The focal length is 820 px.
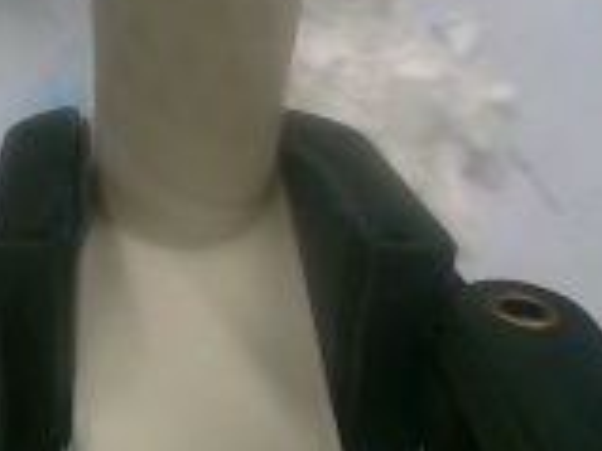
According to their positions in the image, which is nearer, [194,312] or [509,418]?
[509,418]

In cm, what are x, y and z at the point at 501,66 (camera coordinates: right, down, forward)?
(6.7, -5.6, 30.3)

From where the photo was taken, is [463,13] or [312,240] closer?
[312,240]

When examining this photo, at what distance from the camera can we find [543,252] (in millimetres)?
258

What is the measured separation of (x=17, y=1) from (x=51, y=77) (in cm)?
4.1

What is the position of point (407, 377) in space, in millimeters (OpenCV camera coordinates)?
(10, 15, 87)

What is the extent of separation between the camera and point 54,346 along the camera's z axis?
78 millimetres

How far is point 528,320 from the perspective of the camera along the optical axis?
8.0cm

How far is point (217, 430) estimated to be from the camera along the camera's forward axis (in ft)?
0.263

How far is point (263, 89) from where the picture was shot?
0.292 feet

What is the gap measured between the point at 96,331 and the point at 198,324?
11mm

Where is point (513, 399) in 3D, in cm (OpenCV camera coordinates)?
(1.5, 1.3, 6.9)

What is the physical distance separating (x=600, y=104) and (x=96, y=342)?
0.826 ft

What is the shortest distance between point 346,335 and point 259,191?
22 mm

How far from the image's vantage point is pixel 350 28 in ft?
0.977

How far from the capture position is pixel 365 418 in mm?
88

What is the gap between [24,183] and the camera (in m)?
0.086

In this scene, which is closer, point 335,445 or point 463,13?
point 335,445

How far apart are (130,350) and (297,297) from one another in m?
0.019

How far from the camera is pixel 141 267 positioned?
9.3 centimetres

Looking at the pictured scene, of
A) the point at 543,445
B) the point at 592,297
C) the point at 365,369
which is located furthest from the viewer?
the point at 592,297

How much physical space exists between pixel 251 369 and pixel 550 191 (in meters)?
0.204

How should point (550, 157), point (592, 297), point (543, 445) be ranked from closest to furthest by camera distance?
point (543, 445), point (592, 297), point (550, 157)
